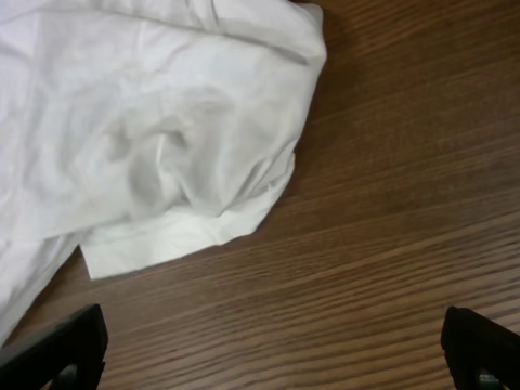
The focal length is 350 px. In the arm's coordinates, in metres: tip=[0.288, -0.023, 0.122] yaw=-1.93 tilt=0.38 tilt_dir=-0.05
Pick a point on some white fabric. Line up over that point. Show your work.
White fabric: pixel (125, 104)
Spot straight below the gripper: (307, 234)
Offset right in the picture ~ -0.120 m
Offset up in the picture ~ 0.083 m
Picture right, in the arm's axes = (cos(yaw), sin(yaw)) = (cos(-1.93), sin(-1.93)) = (-0.352, -0.936)
Picture up, in the arm's axes = (-sin(yaw), cos(yaw)) = (0.936, -0.352)
Move = offset right * picture right + offset up * picture up = -0.120 * (-0.352, -0.936) + 0.083 * (0.936, -0.352) = (0.120, 0.083) m
Goal = tip + move = (0.288, -0.023) + (0.120, 0.083) = (0.408, 0.060) m
Length of the move = sqrt(0.120**2 + 0.083**2) = 0.146 m
Lined up to begin with (within 0.02 m)? 0.146 >= 0.02, so no
